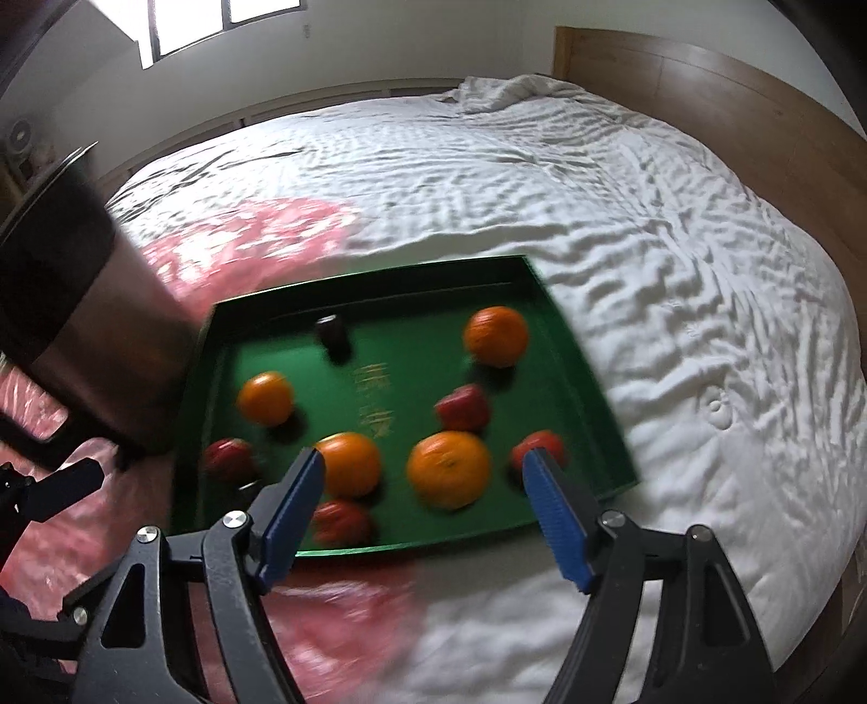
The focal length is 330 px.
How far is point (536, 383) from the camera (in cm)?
24.2
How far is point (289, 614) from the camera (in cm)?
13.5
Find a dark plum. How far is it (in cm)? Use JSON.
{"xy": [332, 329], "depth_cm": 25.3}
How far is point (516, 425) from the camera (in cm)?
22.2
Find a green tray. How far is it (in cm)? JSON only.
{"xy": [591, 390], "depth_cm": 21.3}
